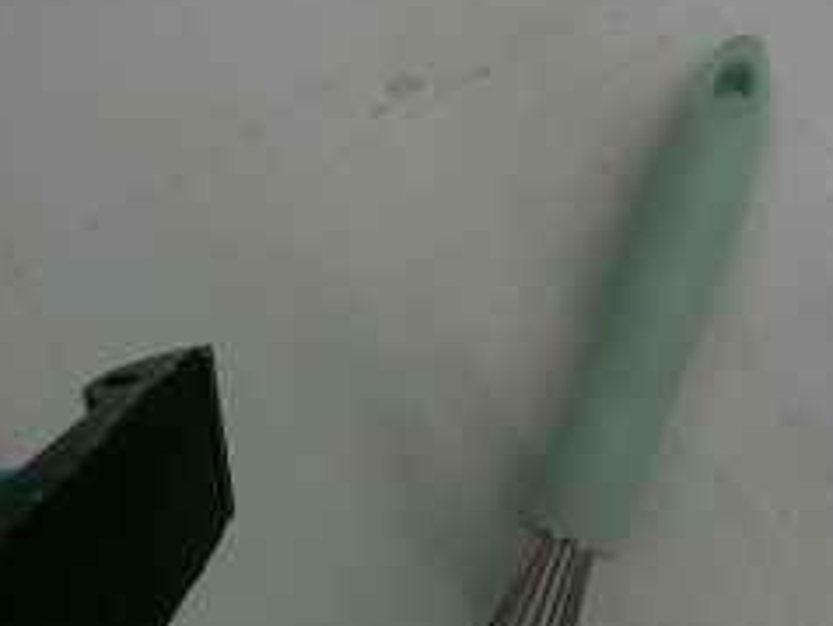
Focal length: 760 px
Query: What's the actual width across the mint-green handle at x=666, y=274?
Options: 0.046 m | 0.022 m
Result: 0.022 m
